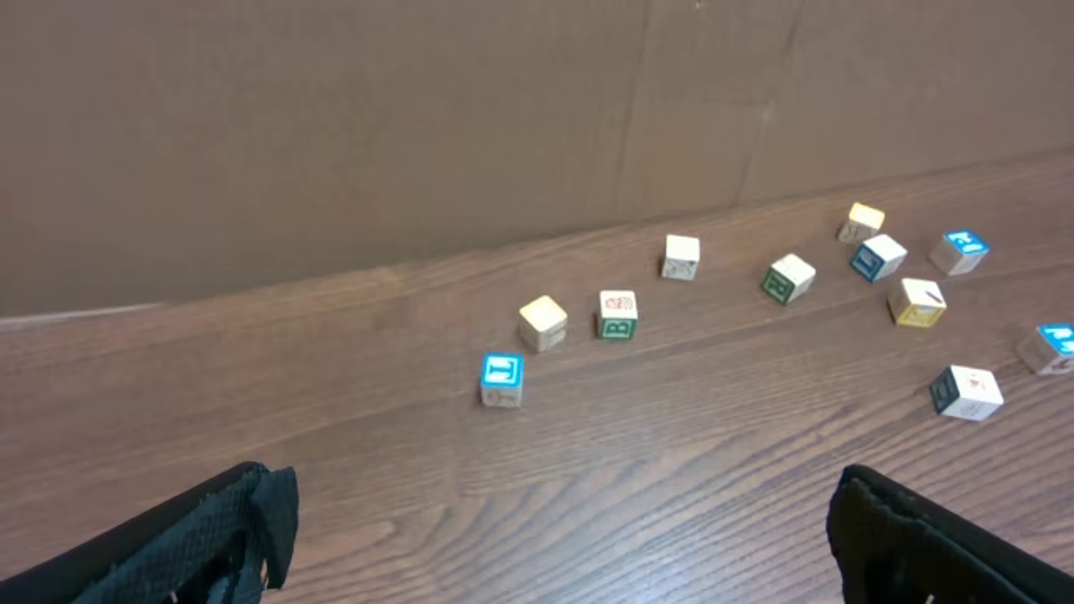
> If the pale end cube at pixel (967, 396) tows the dotted cube at pixel (500, 368) behind it, which way is the pair heading in the image, right or left?
(a) left
(b) right
b
> To increase the gap between the dotted cube at pixel (500, 368) and the pale end cube at pixel (967, 396) by moving only the dotted cube at pixel (500, 368), do I sweep it left or right in the image?
(a) right
(b) left
b
